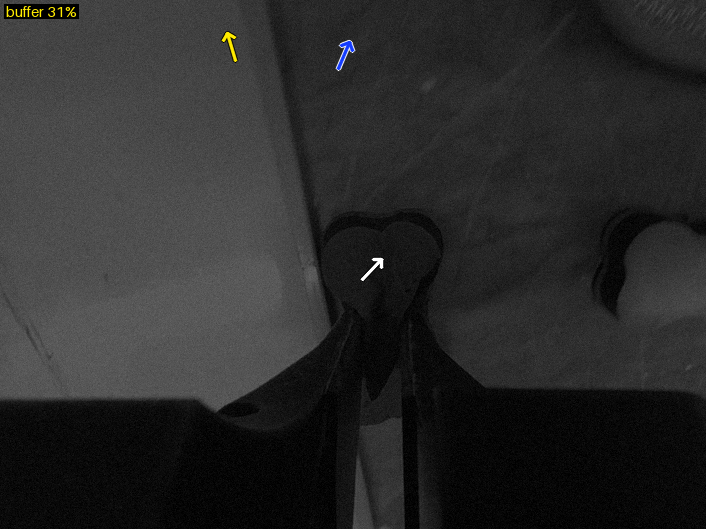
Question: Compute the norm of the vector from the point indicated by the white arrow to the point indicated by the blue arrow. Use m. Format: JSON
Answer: {"value_m": 0.062}

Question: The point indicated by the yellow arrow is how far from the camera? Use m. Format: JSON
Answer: {"value_m": 0.130}

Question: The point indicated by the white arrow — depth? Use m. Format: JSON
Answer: {"value_m": 0.128}

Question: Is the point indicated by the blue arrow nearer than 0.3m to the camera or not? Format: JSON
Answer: {"value": true}

